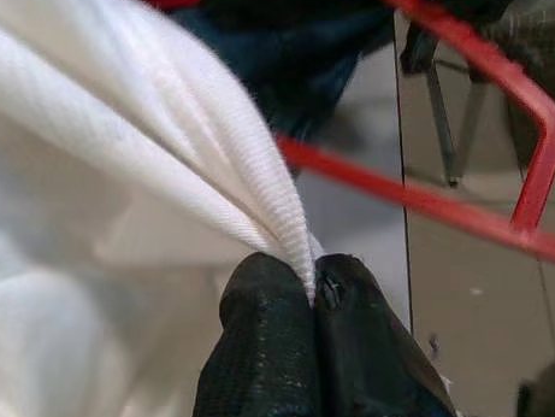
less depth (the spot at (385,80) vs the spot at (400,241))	spot at (400,241)
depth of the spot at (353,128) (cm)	28.8
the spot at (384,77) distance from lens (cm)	30.9
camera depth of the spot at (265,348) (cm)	6.3
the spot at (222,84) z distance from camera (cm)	9.0
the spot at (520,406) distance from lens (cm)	57.0
